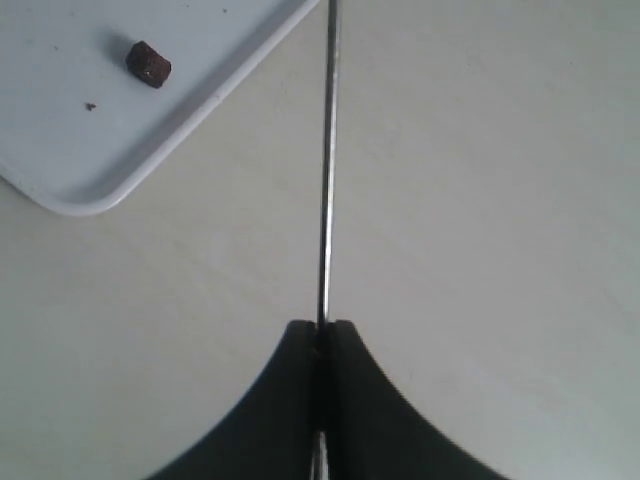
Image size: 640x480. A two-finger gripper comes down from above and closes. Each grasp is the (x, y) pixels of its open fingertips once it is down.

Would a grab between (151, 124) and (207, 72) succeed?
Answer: No

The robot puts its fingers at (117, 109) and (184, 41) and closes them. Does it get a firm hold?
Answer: Yes

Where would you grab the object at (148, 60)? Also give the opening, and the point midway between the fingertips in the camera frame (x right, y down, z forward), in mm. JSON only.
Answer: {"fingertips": [[129, 94], [165, 48]], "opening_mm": 40, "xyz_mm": [-106, -94, 309]}

